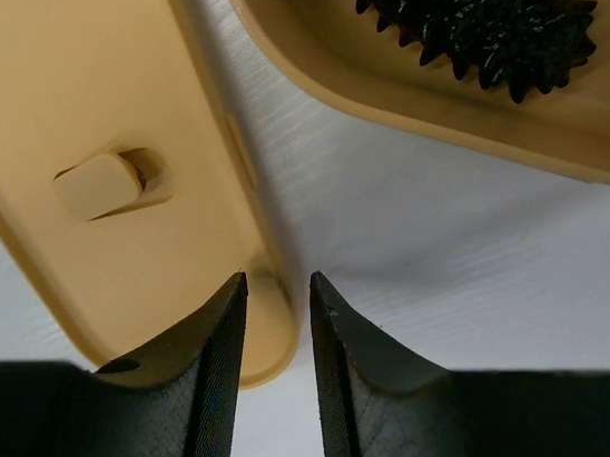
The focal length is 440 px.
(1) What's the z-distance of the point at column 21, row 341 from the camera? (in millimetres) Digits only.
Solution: 207
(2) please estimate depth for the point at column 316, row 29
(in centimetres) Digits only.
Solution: 10.2
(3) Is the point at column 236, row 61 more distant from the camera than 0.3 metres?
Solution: no
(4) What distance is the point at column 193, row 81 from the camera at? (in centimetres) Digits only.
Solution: 12.1
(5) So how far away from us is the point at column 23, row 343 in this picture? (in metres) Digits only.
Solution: 0.207
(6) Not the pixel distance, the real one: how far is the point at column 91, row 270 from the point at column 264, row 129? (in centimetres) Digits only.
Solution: 9.1
